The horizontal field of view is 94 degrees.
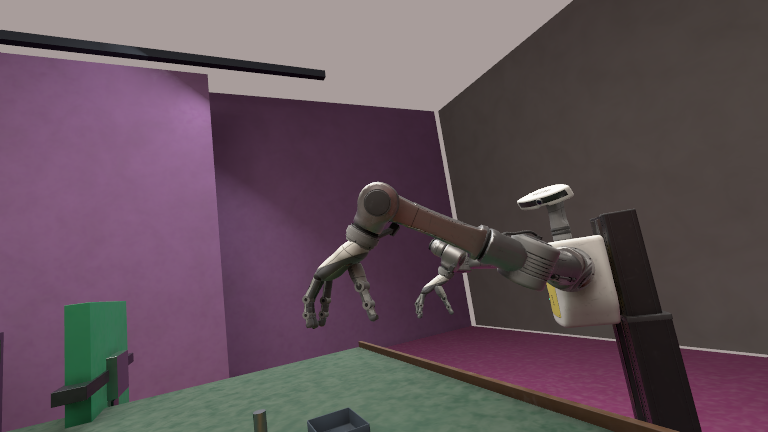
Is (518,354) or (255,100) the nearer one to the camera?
(518,354)

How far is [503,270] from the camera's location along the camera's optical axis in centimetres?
74.2

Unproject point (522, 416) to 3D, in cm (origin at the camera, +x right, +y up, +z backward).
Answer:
(34.4, -49.8, -88.9)

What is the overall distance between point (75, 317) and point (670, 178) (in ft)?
15.47

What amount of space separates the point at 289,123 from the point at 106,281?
3.27 metres

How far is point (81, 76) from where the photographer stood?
377.1cm

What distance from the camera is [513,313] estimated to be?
5592 millimetres

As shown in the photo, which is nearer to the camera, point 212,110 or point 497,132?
point 212,110

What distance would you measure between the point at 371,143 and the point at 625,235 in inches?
212.08

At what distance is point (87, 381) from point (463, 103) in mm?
6175

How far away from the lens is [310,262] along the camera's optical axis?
17.656ft

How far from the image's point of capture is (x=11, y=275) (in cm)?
322.9

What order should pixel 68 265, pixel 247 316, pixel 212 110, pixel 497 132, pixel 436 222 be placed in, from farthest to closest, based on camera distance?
pixel 497 132 > pixel 212 110 > pixel 247 316 > pixel 68 265 > pixel 436 222

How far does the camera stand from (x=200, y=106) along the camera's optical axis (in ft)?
13.86

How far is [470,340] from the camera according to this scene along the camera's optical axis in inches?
206.09

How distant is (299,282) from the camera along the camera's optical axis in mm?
5253

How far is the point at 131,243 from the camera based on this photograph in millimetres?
3662

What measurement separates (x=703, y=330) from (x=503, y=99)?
148.26 inches

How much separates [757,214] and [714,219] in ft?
0.96

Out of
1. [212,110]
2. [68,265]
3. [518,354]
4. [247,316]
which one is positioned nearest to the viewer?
[68,265]

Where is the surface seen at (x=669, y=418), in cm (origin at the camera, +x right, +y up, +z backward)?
(82.8, -58.7, -103.9)

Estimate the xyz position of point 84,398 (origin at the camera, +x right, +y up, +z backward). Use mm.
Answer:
(-1083, -660, -1295)

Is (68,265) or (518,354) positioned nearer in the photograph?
(68,265)
